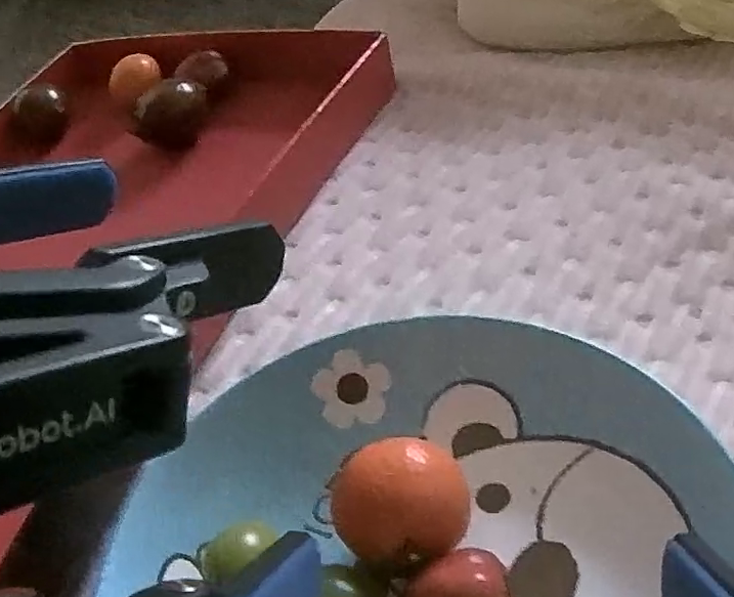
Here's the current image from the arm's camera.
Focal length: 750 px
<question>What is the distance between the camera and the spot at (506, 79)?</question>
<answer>Looks like 37.5 centimetres.</answer>
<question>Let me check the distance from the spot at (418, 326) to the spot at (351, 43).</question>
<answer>My estimate is 19.5 centimetres.</answer>
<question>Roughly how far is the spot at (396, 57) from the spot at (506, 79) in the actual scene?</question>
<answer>My estimate is 6.8 centimetres.</answer>
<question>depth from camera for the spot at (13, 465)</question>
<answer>Approximately 9.1 centimetres.</answer>
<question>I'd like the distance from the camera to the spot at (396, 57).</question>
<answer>41.0 centimetres or so.</answer>
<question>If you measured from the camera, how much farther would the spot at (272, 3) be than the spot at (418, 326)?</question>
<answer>Roughly 25.1 centimetres farther from the camera.</answer>
